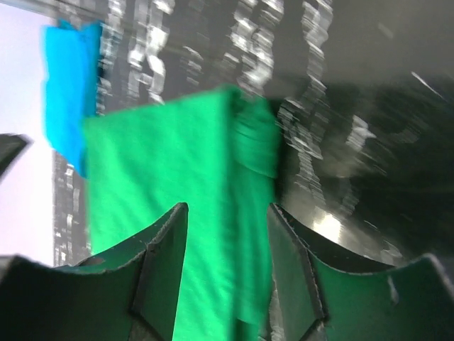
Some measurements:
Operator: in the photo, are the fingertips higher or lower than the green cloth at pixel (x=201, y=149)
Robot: The fingertips are lower in the photo.
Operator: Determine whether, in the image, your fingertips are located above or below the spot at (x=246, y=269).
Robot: In the image, the fingertips are above the spot at (x=246, y=269).
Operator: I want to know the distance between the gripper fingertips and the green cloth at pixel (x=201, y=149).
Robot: Straight-line range from the fingertips to the green cloth at pixel (x=201, y=149): 6.0cm.
